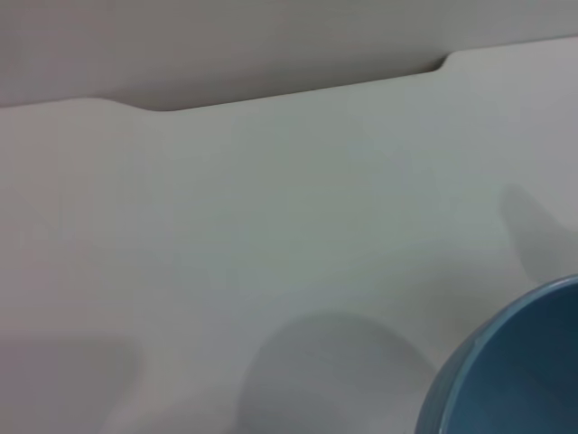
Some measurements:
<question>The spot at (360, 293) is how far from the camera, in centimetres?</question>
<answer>36 centimeters</answer>
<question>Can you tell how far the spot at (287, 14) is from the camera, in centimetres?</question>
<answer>43 centimeters</answer>
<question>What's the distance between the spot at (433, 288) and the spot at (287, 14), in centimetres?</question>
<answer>24 centimeters</answer>
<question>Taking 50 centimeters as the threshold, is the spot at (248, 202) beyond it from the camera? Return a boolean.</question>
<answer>false</answer>
